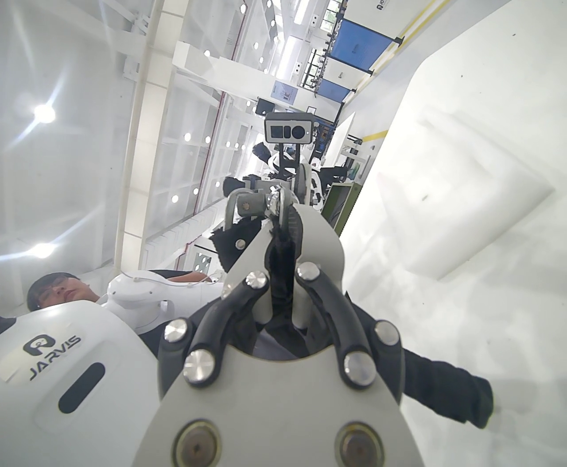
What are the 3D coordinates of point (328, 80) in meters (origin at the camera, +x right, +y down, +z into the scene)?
(0.997, -3.161, 4.520)

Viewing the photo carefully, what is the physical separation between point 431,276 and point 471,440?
0.165 meters

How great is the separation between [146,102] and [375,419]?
4.939m

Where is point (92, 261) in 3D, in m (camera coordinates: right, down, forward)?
(-3.850, 0.722, 4.102)

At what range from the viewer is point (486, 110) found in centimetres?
27.5

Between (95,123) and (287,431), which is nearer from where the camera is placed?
(287,431)

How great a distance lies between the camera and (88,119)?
3182mm

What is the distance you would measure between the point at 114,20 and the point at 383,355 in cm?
510.9

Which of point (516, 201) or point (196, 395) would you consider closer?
point (196, 395)

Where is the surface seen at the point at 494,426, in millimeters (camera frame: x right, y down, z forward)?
(180, 171, 154)

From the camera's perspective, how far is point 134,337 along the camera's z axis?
0.336 meters

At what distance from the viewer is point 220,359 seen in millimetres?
61

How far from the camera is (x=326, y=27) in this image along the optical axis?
5.275 m

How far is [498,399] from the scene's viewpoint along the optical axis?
161 mm

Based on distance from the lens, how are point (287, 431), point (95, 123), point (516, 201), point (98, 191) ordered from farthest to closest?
point (98, 191) → point (95, 123) → point (516, 201) → point (287, 431)

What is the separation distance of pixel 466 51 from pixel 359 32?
394.0 cm

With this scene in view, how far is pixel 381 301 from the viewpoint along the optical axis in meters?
0.373

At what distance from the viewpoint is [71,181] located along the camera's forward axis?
10.636 feet

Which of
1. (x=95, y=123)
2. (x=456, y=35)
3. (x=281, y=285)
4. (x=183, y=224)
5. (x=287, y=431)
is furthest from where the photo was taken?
(x=183, y=224)

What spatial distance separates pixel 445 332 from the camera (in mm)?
237

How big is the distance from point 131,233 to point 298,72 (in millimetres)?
5769

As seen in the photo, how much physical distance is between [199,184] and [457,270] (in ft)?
21.143

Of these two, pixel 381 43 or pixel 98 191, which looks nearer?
pixel 381 43
